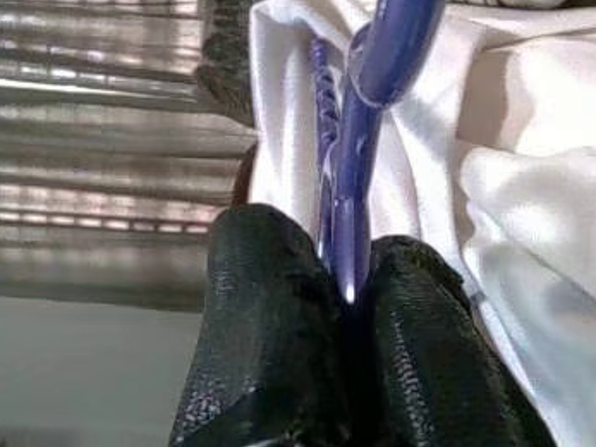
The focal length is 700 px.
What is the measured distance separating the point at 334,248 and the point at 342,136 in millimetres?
14

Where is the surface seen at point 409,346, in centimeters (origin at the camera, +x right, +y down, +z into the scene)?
(1.1, 1.2, 6.9)

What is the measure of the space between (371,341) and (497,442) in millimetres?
18

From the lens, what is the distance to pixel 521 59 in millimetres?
170

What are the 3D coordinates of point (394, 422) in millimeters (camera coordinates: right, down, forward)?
(9, 18, 64)

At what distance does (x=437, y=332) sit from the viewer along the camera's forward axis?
0.071m

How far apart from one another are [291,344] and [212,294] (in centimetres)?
1.5

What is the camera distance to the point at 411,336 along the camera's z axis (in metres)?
0.070

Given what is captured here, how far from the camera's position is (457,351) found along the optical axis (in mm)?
68

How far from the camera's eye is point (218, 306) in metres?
0.073

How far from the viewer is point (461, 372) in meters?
0.066

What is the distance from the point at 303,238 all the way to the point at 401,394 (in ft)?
0.084

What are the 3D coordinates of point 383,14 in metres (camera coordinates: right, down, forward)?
(0.008, -0.020, 0.067)

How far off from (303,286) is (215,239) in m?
0.017

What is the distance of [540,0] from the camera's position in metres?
0.179

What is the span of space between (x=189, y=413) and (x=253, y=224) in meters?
0.027

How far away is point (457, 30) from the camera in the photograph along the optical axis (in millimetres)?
180

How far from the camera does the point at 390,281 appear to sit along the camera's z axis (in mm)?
79
